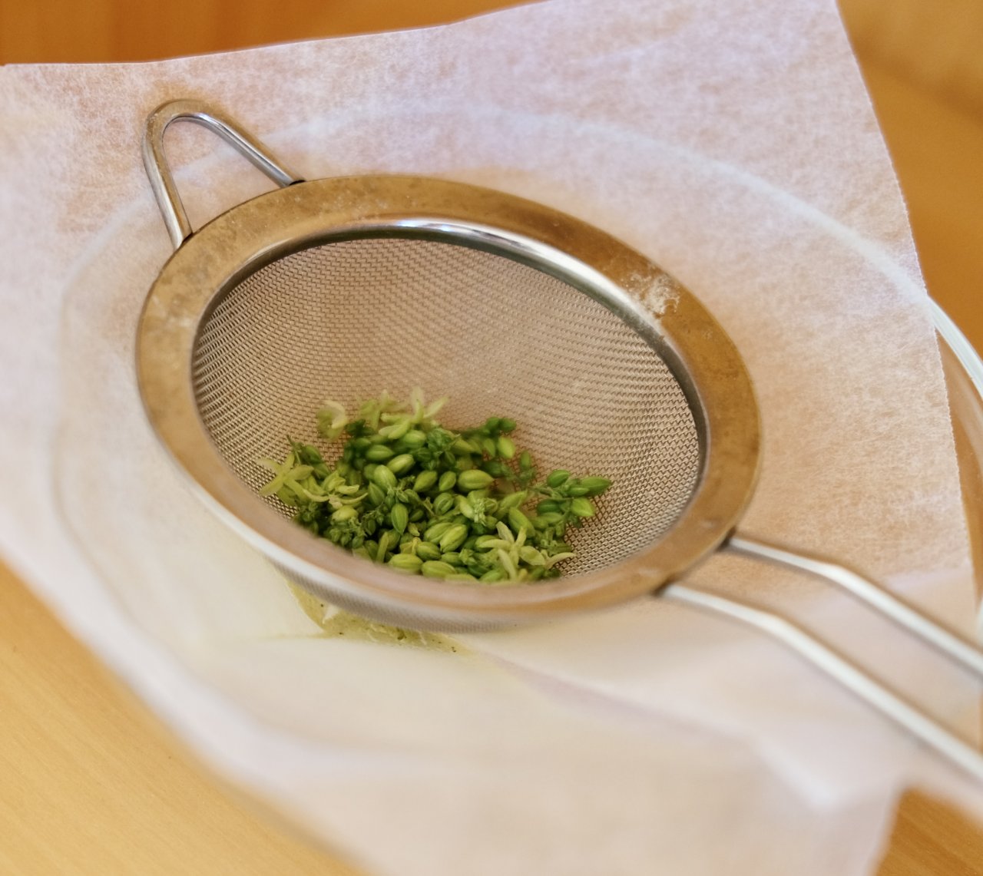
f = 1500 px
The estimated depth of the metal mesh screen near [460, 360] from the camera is 0.21 m.
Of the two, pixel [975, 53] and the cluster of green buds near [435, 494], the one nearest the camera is the cluster of green buds near [435, 494].
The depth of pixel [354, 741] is 0.15 m.
